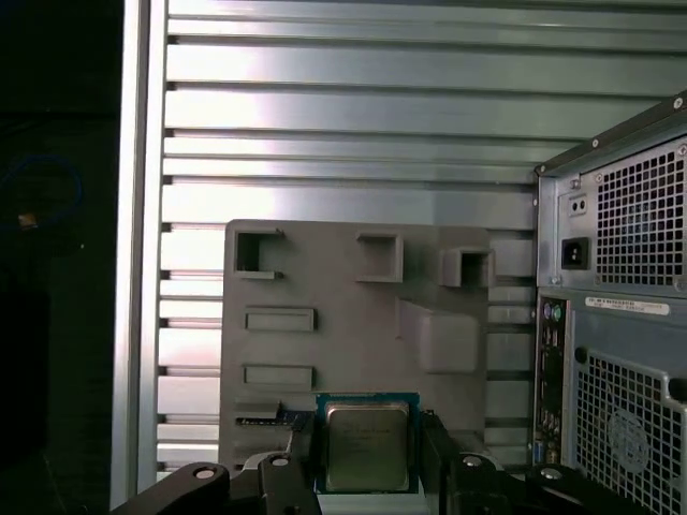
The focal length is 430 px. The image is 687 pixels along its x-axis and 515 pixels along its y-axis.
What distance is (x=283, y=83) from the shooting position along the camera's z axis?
0.358 meters

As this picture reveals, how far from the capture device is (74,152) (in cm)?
119.7

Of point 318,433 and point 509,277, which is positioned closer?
point 318,433

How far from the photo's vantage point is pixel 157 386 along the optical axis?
0.354 metres

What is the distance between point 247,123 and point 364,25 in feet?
0.430

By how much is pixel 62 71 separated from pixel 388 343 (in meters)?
1.334

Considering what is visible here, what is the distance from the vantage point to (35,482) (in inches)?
46.10

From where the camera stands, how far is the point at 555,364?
317 millimetres

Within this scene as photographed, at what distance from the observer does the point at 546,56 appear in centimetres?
36.3

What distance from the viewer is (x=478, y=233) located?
35.4 cm

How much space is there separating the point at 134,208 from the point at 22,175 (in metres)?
1.135

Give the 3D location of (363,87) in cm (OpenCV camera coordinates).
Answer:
(1.7, -14.9, 36.0)

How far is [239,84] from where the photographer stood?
35.8 cm

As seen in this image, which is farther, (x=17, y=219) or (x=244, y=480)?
(x=17, y=219)

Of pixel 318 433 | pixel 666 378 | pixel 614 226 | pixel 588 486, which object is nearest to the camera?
pixel 588 486

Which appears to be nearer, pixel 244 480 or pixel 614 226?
pixel 244 480

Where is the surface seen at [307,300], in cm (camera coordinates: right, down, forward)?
(-3.0, 3.1, 34.8)

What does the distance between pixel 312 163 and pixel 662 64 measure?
31.7cm

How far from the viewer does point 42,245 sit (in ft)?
3.911

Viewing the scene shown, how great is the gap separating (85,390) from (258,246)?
112.5 centimetres

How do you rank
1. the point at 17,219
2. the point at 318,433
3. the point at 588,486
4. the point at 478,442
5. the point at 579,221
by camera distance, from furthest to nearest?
the point at 17,219 > the point at 478,442 > the point at 579,221 > the point at 318,433 > the point at 588,486

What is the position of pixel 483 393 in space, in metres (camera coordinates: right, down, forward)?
(0.116, 0.108, 0.350)

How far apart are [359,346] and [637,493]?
7.81 inches
